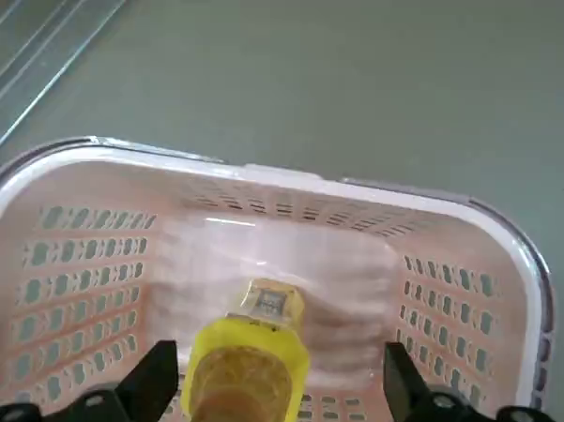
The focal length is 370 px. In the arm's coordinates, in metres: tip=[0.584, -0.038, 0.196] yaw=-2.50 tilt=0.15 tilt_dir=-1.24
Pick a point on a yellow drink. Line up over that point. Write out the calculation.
Yellow drink: pixel (246, 376)
Going straight down, the gripper lands at: (284, 326)
Error right in the image ≈ -0.016 m
Error up in the image ≈ -0.013 m
Image right, in the arm's axes = (cos(yaw), sin(yaw)) = (cos(-2.50), sin(-2.50)) = (-0.801, -0.598)
Image up, in the arm's axes = (-sin(yaw), cos(yaw)) = (0.598, -0.801)
Move = error right × image right + error up × image up = -0.016 × (-0.801, -0.598) + (-0.013) × (0.598, -0.801) = (0.005, 0.020) m
Goal = tip + move = (0.584, -0.038) + (0.005, 0.020) = (0.589, -0.018) m
Distance to move = √(0.005² + 0.020²) = 0.021 m
Lined up already (within 0.02 m)? 0.021 ≥ 0.02, so no
